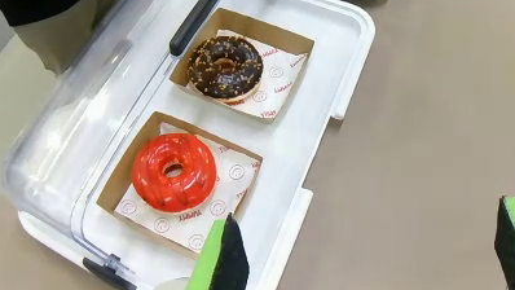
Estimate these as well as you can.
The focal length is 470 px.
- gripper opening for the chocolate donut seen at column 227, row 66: 9.0 cm
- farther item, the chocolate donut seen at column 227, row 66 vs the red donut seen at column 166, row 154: the chocolate donut
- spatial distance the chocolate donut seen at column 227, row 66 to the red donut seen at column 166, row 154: 13.9 cm
